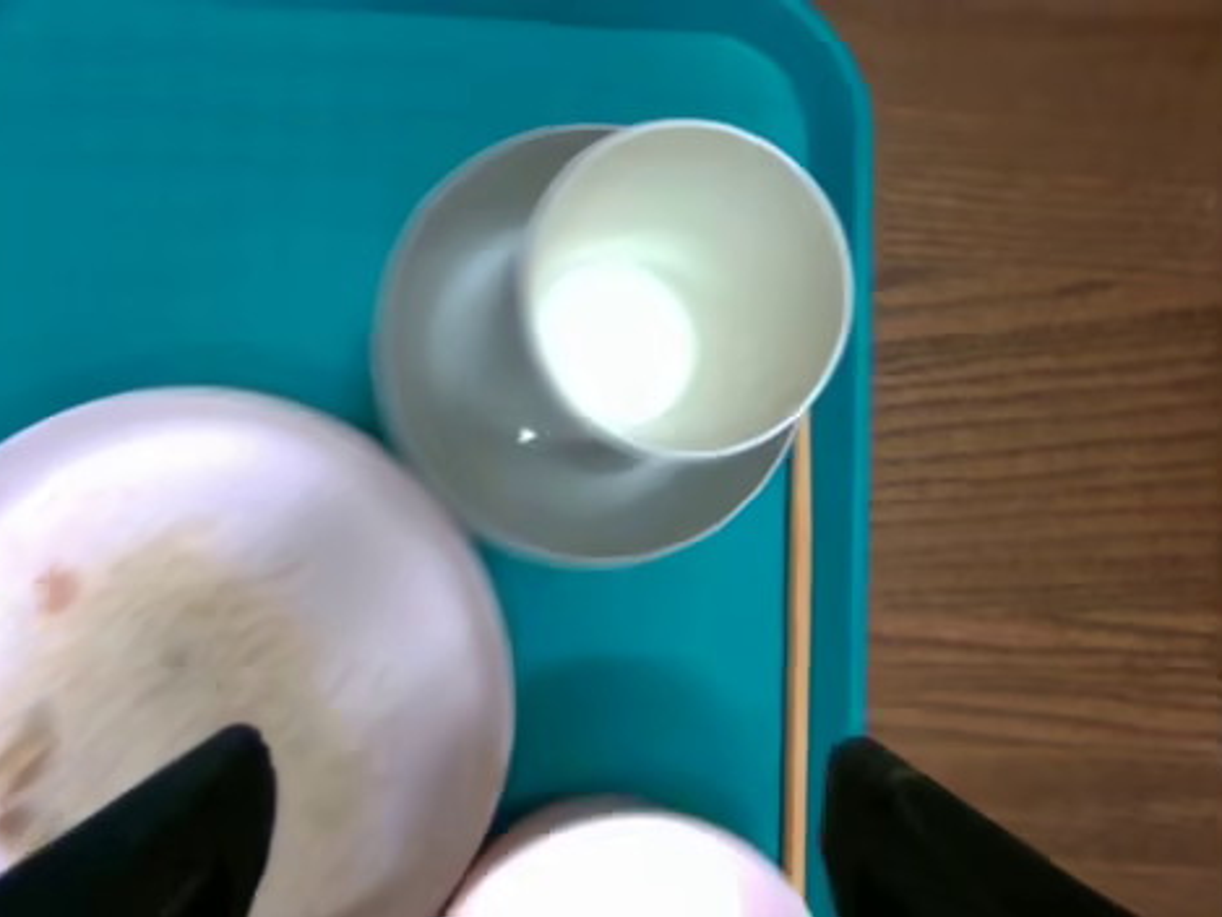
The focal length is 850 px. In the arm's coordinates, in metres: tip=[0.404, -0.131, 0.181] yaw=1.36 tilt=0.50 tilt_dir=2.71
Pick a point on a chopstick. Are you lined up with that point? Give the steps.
Chopstick: at (795, 649)
Spot straight below the gripper: (486, 600)
Error right in the image: about 0.105 m
Error up in the image: about -0.018 m
Image right, in the arm's axes = (cos(yaw), sin(yaw)) = (cos(1.36), sin(1.36)) = (0.209, 0.978)
Image up, in the arm's axes = (-sin(yaw), cos(yaw)) = (-0.978, 0.209)
Move = error right * image right + error up * image up = 0.105 * (0.209, 0.978) + (-0.018) * (-0.978, 0.209) = (0.040, 0.099) m
Target = tip + move = (0.404, -0.131) + (0.040, 0.099) = (0.444, -0.032) m
Length of the move = sqrt(0.040^2 + 0.099^2) = 0.107 m
Lined up (within 0.02 m)? 0.107 >= 0.02, so no
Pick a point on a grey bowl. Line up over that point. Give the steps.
Grey bowl: at (472, 428)
Spot straight below the gripper: (486, 600)
Error right in the image: about -0.005 m
Error up in the image: about 0.052 m
Image right, in the arm's axes = (cos(yaw), sin(yaw)) = (cos(1.36), sin(1.36)) = (0.209, 0.978)
Image up, in the arm's axes = (-sin(yaw), cos(yaw)) = (-0.978, 0.209)
Move = error right * image right + error up * image up = -0.005 * (0.209, 0.978) + 0.052 * (-0.978, 0.209) = (-0.052, 0.006) m
Target = tip + move = (0.404, -0.131) + (-0.052, 0.006) = (0.352, -0.125) m
Length of the move = sqrt((-0.052)^2 + 0.006^2) = 0.052 m
Lined up to begin with (within 0.02 m)? 0.052 >= 0.02, so no
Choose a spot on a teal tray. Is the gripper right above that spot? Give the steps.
Teal tray: at (238, 235)
Spot straight below the gripper: (486, 600)
Error right in the image: about -0.079 m
Error up in the image: about 0.113 m
Image right, in the arm's axes = (cos(yaw), sin(yaw)) = (cos(1.36), sin(1.36)) = (0.209, 0.978)
Image up, in the arm's axes = (-sin(yaw), cos(yaw)) = (-0.978, 0.209)
Move = error right * image right + error up * image up = -0.079 * (0.209, 0.978) + 0.113 * (-0.978, 0.209) = (-0.127, -0.054) m
Target = tip + move = (0.404, -0.131) + (-0.127, -0.054) = (0.277, -0.185) m
Length of the move = sqrt((-0.127)^2 + (-0.054)^2) = 0.138 m
Lined up (within 0.02 m)? 0.138 >= 0.02, so no
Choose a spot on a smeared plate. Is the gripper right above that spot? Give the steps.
Smeared plate: at (175, 649)
Spot straight below the gripper: (486, 600)
Error right in the image: about -0.094 m
Error up in the image: about -0.016 m
Image right, in the arm's axes = (cos(yaw), sin(yaw)) = (cos(1.36), sin(1.36)) = (0.209, 0.978)
Image up, in the arm's axes = (-sin(yaw), cos(yaw)) = (-0.978, 0.209)
Move = error right * image right + error up * image up = -0.094 * (0.209, 0.978) + (-0.016) * (-0.978, 0.209) = (-0.004, -0.095) m
Target = tip + move = (0.404, -0.131) + (-0.004, -0.095) = (0.400, -0.226) m
Length of the move = sqrt((-0.004)^2 + (-0.095)^2) = 0.095 m
Lined up (within 0.02 m)? 0.095 >= 0.02, so no
